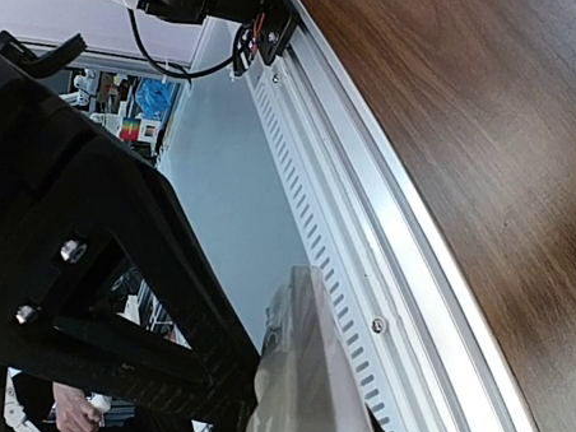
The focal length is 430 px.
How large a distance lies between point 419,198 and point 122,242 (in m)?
0.206

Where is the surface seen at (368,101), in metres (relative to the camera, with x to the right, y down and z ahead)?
(0.060, -0.084, 0.309)

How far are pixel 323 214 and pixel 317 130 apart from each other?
0.074 metres

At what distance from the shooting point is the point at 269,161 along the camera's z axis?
442 millimetres

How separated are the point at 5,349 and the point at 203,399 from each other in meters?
0.053

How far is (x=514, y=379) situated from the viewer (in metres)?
0.191

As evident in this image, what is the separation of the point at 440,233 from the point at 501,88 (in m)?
0.091

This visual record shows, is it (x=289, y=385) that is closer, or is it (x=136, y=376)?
(x=289, y=385)

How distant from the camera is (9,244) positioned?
8.7cm

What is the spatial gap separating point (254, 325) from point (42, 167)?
0.389m

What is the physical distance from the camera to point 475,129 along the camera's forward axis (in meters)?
0.223

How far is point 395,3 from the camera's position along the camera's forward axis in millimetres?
282

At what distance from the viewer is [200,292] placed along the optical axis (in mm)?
102

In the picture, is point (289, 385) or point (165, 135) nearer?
point (289, 385)

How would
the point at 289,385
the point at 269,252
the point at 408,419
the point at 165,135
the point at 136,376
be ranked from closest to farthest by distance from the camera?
the point at 289,385 < the point at 136,376 < the point at 408,419 < the point at 269,252 < the point at 165,135

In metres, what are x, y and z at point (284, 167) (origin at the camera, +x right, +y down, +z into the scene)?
(-0.003, -0.046, 0.414)

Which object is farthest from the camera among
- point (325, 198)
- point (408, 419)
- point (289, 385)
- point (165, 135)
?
point (165, 135)

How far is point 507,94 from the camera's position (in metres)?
0.204

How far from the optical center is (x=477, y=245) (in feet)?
0.725

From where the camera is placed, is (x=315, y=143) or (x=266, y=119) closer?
(x=315, y=143)

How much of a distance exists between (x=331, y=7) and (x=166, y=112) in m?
0.629

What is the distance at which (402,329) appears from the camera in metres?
0.266

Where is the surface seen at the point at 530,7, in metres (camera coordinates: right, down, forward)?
(0.130, -0.110, 0.186)
